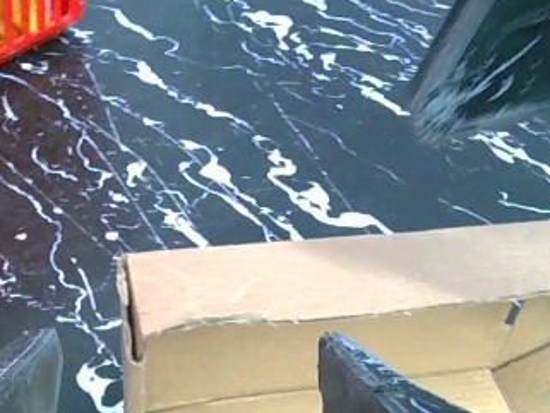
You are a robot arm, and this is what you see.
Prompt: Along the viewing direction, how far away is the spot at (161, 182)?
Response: Estimated at 15.6 inches.

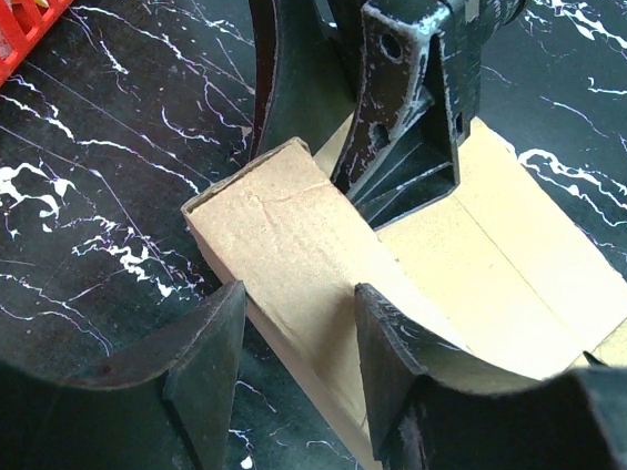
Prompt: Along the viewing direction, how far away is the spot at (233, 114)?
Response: Estimated at 10.2 inches.

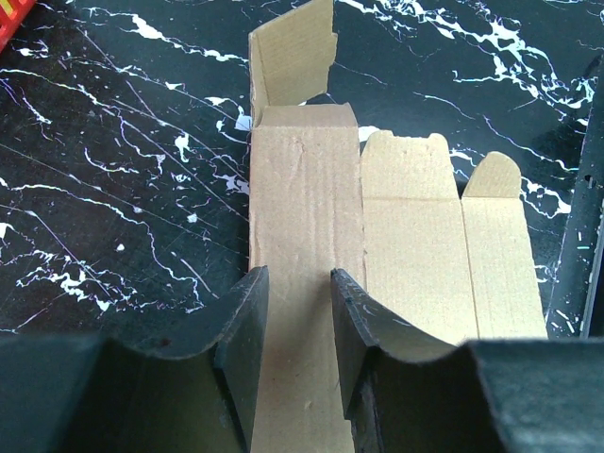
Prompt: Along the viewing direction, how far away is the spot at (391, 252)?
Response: Estimated at 10.0 inches.

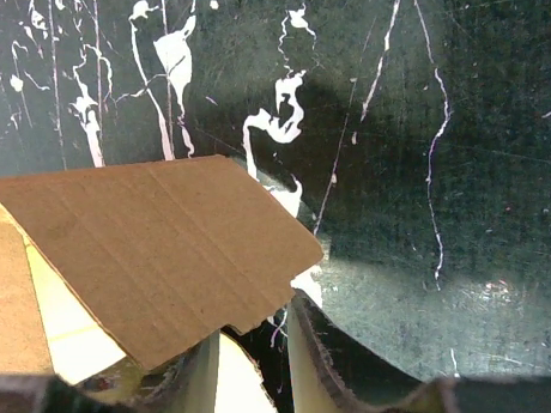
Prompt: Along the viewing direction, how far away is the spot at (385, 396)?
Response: Estimated at 2.6 inches.

